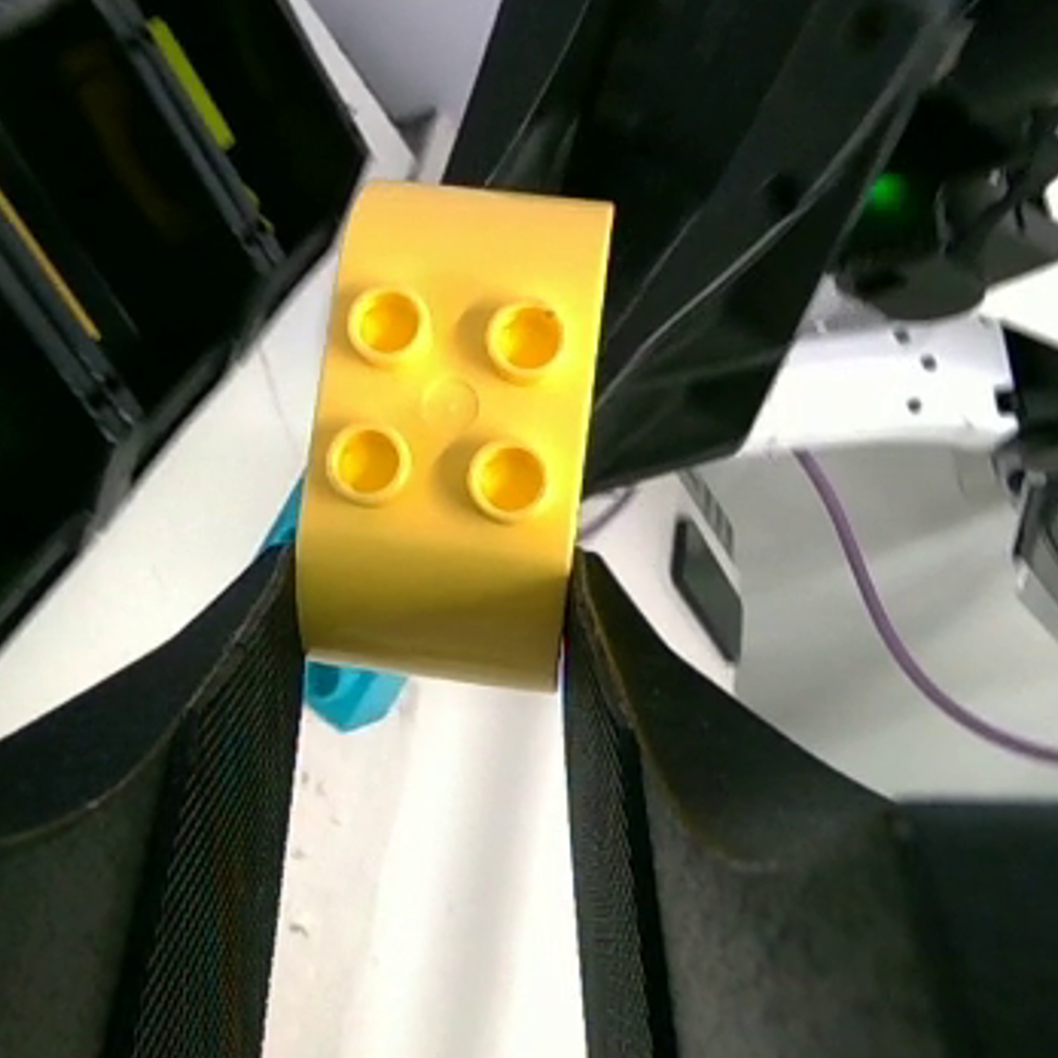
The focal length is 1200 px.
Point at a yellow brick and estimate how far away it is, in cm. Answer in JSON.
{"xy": [449, 434], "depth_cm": 13.2}
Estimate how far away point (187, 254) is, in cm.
51.2
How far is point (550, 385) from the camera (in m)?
0.13
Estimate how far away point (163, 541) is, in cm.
53.2
